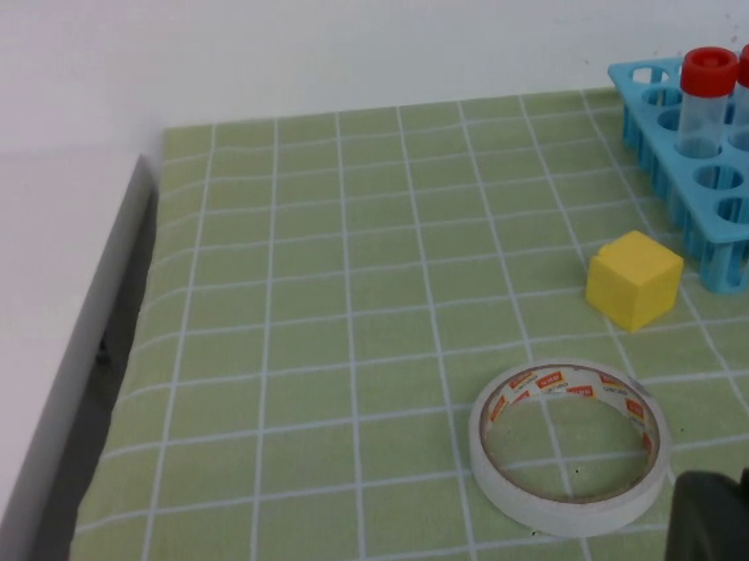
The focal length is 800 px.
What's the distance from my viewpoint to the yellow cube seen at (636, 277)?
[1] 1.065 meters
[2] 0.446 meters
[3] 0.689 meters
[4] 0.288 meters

2

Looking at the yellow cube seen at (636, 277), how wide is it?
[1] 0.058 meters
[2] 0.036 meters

1

